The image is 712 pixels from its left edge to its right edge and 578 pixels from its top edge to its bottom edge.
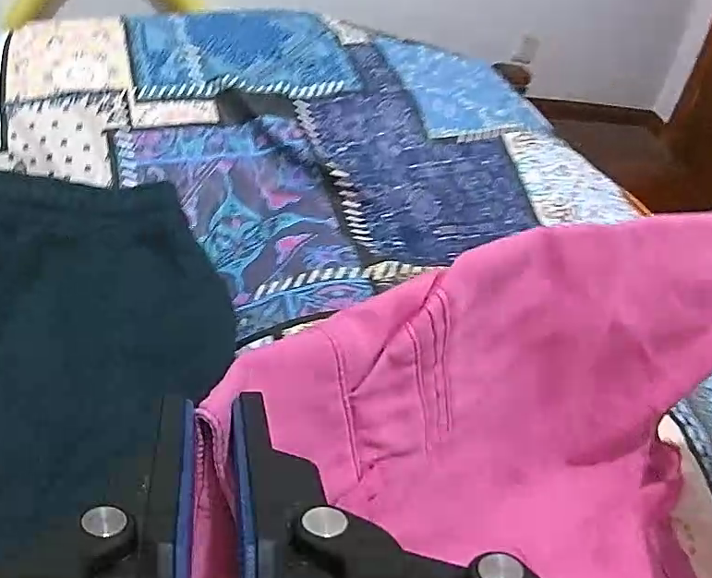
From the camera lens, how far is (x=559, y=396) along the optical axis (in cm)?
18.1

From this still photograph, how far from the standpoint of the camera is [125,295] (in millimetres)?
317

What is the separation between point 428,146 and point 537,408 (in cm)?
42.2

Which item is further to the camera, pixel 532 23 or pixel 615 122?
pixel 615 122

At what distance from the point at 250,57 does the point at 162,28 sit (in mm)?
104

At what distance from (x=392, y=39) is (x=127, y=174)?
396 millimetres

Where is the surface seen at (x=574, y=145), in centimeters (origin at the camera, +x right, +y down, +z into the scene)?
(78.6, -47.8, 184.2)

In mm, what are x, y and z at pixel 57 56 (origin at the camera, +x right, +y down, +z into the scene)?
(-292, -239, 483)

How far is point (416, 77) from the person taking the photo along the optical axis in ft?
2.019

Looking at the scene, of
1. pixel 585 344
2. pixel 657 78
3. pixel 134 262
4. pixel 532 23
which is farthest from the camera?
pixel 657 78

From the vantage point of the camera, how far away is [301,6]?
129.9 centimetres

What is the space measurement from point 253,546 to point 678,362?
0.713 feet

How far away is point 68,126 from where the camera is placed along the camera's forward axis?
1.492 feet

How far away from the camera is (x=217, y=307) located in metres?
0.339

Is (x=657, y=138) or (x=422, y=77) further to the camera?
(x=657, y=138)

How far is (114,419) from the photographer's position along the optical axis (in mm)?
274

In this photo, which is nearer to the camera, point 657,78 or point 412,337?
point 412,337

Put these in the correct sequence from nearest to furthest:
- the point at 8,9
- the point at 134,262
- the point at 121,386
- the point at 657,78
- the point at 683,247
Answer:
the point at 683,247 → the point at 121,386 → the point at 134,262 → the point at 8,9 → the point at 657,78

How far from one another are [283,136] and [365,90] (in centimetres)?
12.0

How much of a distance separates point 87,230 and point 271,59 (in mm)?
346

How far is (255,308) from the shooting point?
38.6 centimetres

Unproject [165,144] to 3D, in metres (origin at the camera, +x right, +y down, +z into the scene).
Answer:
(-0.171, -0.134, 0.489)

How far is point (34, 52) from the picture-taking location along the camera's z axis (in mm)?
480
